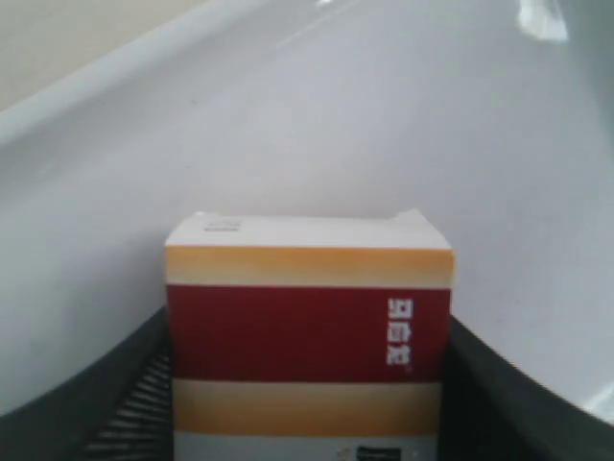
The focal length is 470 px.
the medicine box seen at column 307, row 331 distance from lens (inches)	3.6
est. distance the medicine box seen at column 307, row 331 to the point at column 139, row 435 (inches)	1.3
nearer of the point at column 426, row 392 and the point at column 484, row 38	point at column 426, row 392
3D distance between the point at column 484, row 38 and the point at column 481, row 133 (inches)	1.1
